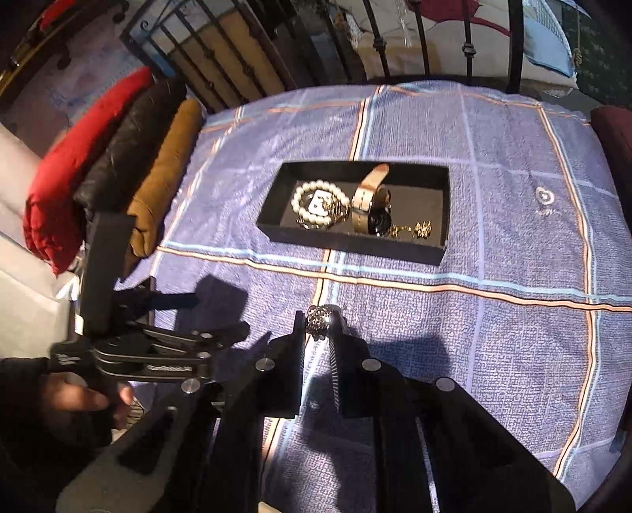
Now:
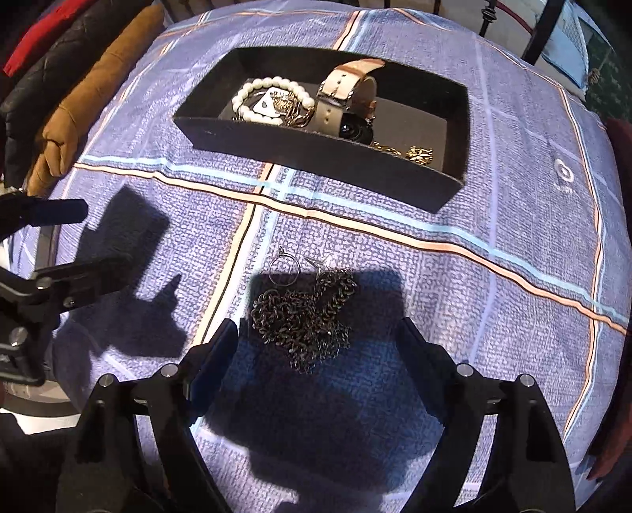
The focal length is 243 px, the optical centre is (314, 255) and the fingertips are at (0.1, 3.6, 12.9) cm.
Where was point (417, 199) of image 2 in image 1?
[425, 259]
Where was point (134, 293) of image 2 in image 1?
[241, 343]
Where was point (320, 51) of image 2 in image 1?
[345, 162]
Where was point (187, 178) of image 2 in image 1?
[271, 263]
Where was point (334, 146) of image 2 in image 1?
[366, 239]
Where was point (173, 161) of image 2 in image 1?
[257, 251]
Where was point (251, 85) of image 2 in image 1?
[302, 189]
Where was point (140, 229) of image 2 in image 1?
[242, 300]
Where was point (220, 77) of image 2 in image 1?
[278, 185]
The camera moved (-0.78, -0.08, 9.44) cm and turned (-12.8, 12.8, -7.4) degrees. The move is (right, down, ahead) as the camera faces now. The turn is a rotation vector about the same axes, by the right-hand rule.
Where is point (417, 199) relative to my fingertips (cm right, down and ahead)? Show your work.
Same point in image 1: (425, 259)
Lens distortion: small
Without the rotation = (425, 259) rotated by (12.8, -12.8, 7.4) degrees = (368, 216)
Parallax in x = 368 - 417 = -49 px
Pixels from centre = 368 - 314 = 54 px
Depth = (focal length × move right - pixels from centre × move ahead) / parallax = (243 × (-0.78) - 54 × 9.44) / (-49) = (-189.54 - 509.76) / (-49) = -699.3 / (-49) = 14.3 cm
Right of the camera ≈ 6.6 cm
Down from the camera ≈ -3.6 cm
Offset = (right, down, depth) - fingertips = (6.6, -3.6, 14.3) - (0.1, 3.6, 12.9) = (6.5, -7.2, 1.4) cm
Would the fingertips close on that exact spot? no
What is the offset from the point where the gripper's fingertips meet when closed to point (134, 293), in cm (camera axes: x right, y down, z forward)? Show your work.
Same point in image 1: (241, 343)
Lens distortion: too large to triangulate
Estimated depth ≈ 14.4 cm
Right of the camera ≈ -13.5 cm
Down from the camera ≈ 2.9 cm
Offset = (right, down, depth) - fingertips = (-13.5, 2.9, 14.4) - (0.1, 3.6, 12.9) = (-13.6, -0.7, 1.5) cm
Would the fingertips close on that exact spot? no
